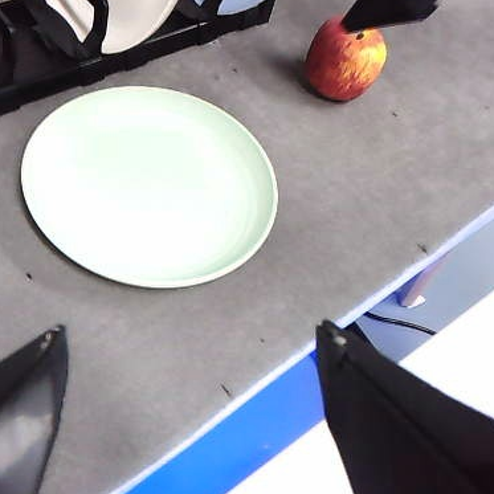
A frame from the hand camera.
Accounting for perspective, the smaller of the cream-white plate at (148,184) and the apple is the apple.
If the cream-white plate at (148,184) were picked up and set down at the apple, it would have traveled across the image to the right.
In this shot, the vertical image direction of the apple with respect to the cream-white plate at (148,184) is up.
